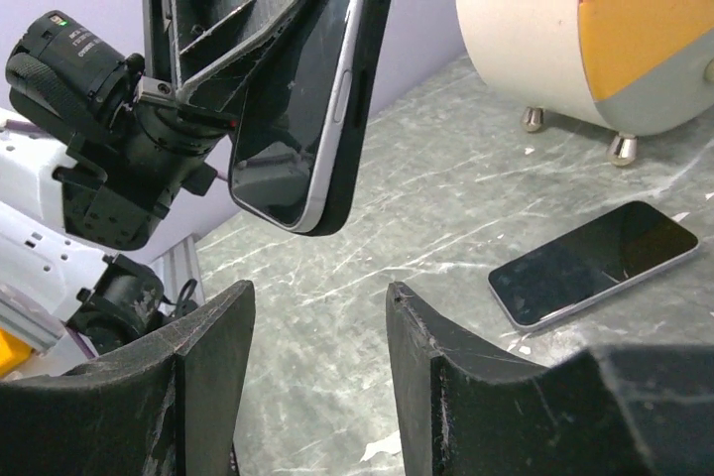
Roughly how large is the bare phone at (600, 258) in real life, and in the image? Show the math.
Real size: about 14.9 cm
Edge pixels: (502, 308), (675, 221)
Apparent size = sqrt((675 - 502)^2 + (308 - 221)^2) = 194 px
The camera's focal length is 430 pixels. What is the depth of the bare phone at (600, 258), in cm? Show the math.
Distance from the camera = focal length * real size / apparent size = 430 * 14.9 / 194 = 33.0 cm
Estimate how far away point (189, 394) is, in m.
0.084
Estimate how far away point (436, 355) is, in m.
0.080
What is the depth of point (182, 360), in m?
0.080
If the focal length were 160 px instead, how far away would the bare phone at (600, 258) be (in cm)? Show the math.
Distance from the camera = focal length * real size / apparent size = 160 * 14.9 / 194 = 12.3 cm
